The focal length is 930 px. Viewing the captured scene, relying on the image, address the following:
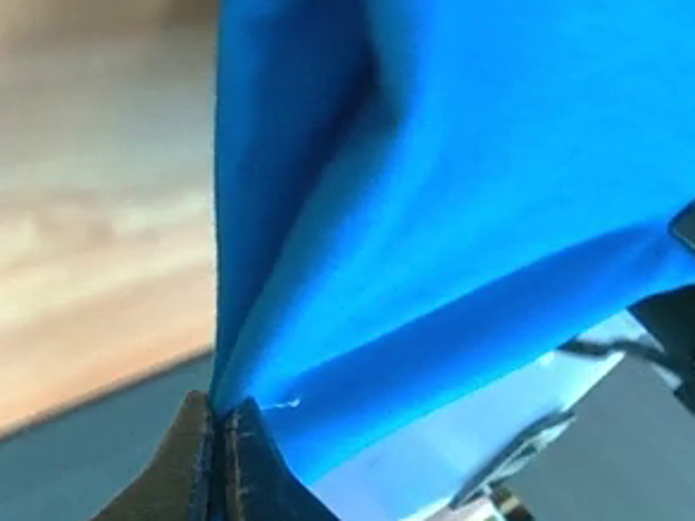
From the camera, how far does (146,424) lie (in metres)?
0.284

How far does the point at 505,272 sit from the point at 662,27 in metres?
0.064

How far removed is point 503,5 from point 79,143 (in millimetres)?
80

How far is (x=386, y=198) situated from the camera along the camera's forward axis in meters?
0.156

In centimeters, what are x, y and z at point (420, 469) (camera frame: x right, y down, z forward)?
(5.1, 15.3, 68.7)

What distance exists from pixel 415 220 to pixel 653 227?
13.7 centimetres

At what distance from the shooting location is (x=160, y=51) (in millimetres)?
158

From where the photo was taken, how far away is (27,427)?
237 mm

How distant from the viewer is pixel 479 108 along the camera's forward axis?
7.07 inches

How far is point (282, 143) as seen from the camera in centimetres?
15.0

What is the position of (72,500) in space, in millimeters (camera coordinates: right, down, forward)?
(-90, 79, 293)

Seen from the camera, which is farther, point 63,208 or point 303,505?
point 63,208

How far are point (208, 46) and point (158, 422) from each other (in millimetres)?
155

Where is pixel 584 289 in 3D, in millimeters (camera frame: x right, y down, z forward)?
(63, 8, 259)

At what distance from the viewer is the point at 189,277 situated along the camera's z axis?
0.758ft

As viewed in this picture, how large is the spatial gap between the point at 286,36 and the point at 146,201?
0.200 feet

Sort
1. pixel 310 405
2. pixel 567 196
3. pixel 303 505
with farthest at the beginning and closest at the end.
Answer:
pixel 567 196, pixel 310 405, pixel 303 505

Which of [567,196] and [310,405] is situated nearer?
[310,405]

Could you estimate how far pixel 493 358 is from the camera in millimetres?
224

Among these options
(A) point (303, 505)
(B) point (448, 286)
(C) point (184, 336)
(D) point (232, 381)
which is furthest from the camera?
(C) point (184, 336)

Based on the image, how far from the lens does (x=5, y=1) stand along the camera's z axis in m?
0.128

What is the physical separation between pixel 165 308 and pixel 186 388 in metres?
0.053

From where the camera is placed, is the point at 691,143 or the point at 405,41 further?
the point at 691,143
